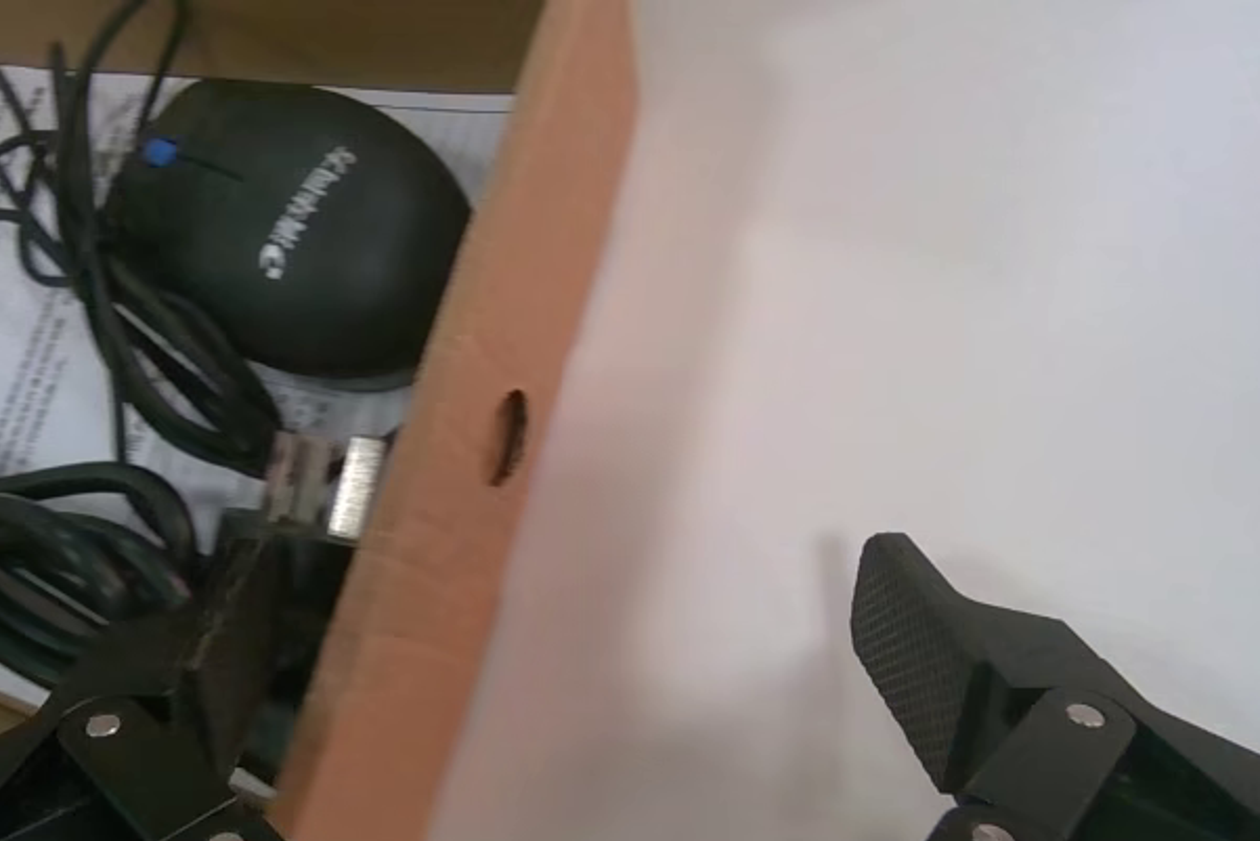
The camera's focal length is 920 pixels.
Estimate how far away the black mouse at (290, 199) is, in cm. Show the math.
Actual size ~ 5.8 cm
Edge pixels: (238, 348), (329, 93)
Size in the image = sqrt((329 - 238)**2 + (348 - 93)**2) = 271 px
Distance = focal length * actual size / size in the image = 920 * 5.8 / 271 = 19.7 cm
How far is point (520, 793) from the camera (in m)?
0.190
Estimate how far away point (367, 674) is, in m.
0.146
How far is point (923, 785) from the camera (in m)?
0.167
